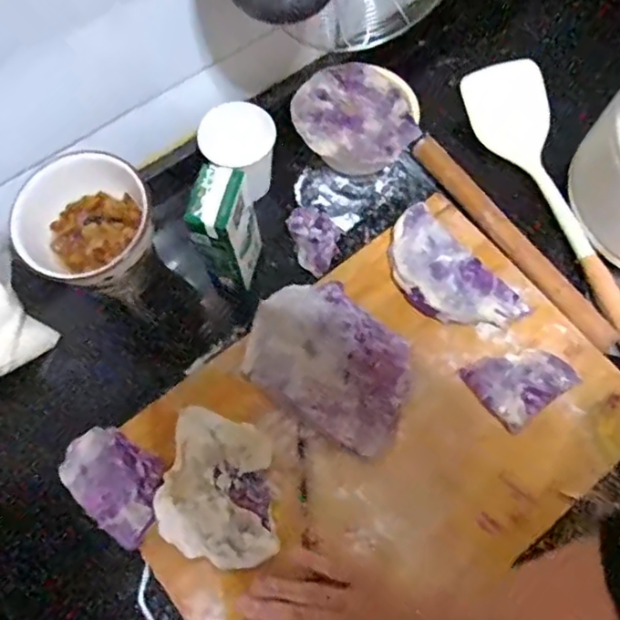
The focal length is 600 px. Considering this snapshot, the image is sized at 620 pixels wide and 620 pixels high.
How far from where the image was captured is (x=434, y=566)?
49.0cm

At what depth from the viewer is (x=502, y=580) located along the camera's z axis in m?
0.483

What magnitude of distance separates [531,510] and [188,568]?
0.967 feet

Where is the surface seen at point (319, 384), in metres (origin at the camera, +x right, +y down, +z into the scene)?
(0.009, 0.068, 0.547)

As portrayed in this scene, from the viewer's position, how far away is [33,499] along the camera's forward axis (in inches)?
22.17

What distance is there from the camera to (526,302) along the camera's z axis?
572 millimetres

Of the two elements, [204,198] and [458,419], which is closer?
[204,198]

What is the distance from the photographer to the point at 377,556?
494 millimetres

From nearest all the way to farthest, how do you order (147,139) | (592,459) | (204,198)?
(204,198), (592,459), (147,139)

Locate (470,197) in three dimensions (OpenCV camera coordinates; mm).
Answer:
(167, -117, 624)

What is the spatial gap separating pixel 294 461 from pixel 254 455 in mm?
35

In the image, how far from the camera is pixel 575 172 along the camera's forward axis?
60.6 cm

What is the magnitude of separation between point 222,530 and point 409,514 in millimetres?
159

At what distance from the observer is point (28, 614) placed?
518 mm

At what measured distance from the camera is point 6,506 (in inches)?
21.61

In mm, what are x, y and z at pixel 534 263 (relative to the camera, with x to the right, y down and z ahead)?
(223, -46, 593)

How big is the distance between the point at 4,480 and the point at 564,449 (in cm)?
51.6

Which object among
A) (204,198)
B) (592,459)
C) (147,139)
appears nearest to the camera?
(204,198)

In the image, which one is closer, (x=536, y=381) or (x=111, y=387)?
(x=536, y=381)

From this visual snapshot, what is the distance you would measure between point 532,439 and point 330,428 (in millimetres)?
183

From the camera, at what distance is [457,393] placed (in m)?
0.551

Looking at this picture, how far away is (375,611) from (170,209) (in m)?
0.411

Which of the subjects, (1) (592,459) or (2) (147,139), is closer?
(1) (592,459)
